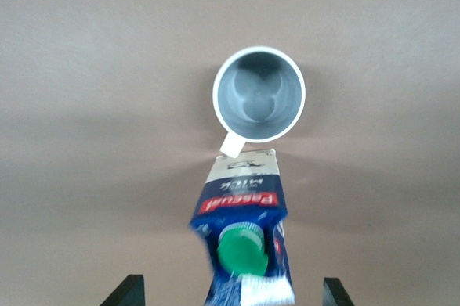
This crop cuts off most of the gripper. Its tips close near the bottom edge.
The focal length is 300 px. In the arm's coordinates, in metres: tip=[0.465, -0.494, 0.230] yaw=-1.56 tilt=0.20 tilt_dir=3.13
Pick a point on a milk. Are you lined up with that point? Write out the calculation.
Milk: pixel (243, 239)
Going straight down, the gripper lands at: (237, 260)
Error right in the image ≈ 0.004 m
Error up in the image ≈ 0.014 m
Image right, in the arm's axes = (cos(yaw), sin(yaw)) = (cos(-1.56), sin(-1.56)) = (0.011, -1.000)
Image up, in the arm's axes = (-sin(yaw), cos(yaw)) = (1.000, 0.011)
Move = error right · image right + error up · image up = 0.004 · (0.011, -1.000) + 0.014 · (1.000, 0.011) = (0.014, -0.004) m
Goal = tip + move = (0.465, -0.494) + (0.014, -0.004) = (0.479, -0.498) m
Distance to move = √(0.014² + (-0.004)²) = 0.015 m
Lined up (within 0.02 m)? 0.015 < 0.02, so yes
